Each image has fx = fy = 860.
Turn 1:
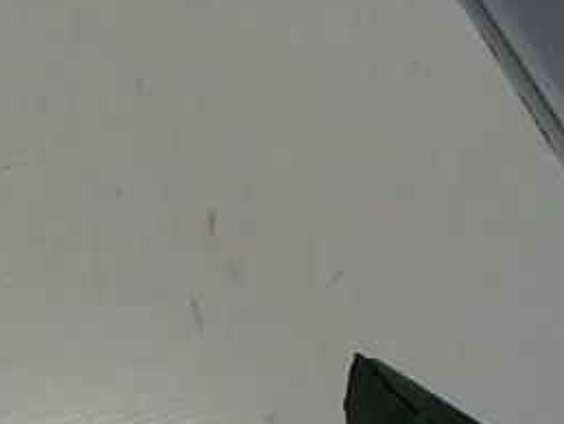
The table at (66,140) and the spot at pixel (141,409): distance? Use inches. Somewhere around 5.3in.
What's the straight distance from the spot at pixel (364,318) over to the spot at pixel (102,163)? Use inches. They're about 5.4in apart.
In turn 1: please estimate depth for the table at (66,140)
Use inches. It's 15.6in away.
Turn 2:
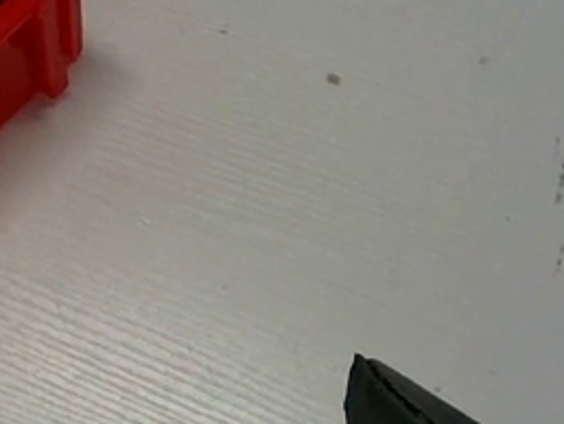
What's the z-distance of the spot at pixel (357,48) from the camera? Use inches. It's about 16.5in away.
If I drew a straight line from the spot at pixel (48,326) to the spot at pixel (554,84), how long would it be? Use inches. Around 10.3in.
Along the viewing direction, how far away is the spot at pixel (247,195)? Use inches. Around 14.9in.
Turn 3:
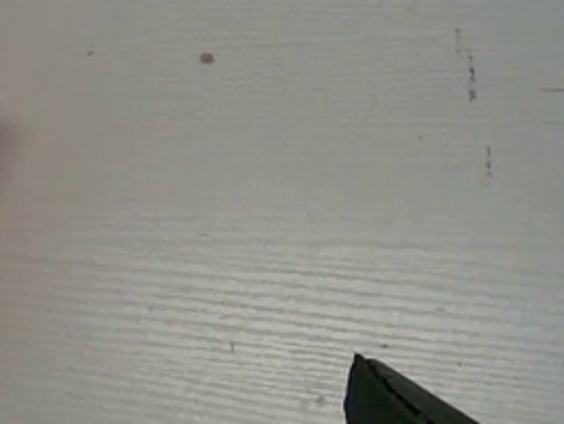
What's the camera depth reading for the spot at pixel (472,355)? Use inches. Approximately 13.1in.
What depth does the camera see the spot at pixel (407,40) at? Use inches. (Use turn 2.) About 16.8in from the camera.
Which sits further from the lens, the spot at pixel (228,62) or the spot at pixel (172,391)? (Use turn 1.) The spot at pixel (228,62) is further.
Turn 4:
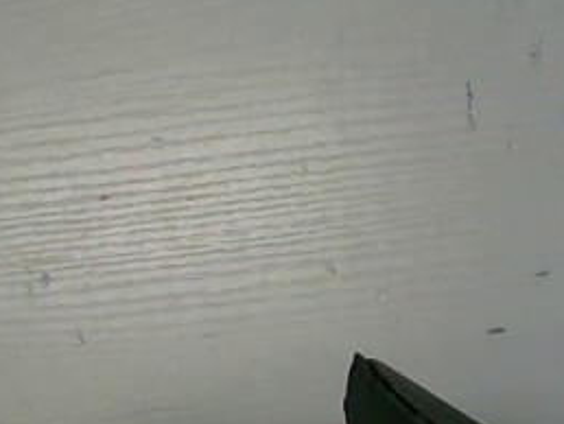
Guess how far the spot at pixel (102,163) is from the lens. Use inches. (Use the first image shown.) About 15.5in from the camera.
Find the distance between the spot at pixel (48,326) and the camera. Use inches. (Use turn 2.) The spot at pixel (48,326) sits about 13.4in away.
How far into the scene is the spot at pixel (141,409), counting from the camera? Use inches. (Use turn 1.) I'd say 13.5in.
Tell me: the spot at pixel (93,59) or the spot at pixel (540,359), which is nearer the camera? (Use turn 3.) That would be the spot at pixel (540,359).
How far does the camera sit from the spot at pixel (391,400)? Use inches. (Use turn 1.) Looks like 4.9in.
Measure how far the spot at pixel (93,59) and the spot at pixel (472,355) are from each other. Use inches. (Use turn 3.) It's about 8.3in.
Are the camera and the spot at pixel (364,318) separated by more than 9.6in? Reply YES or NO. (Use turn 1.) YES
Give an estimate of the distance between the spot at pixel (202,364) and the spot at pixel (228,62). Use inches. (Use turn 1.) I get 6.1in.
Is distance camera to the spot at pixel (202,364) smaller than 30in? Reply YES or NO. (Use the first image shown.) YES
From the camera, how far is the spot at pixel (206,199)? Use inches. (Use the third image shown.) Looks like 14.4in.
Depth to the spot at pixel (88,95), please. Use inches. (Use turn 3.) I'd say 15.4in.
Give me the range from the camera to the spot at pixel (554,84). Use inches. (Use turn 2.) 16.9in, roughly.
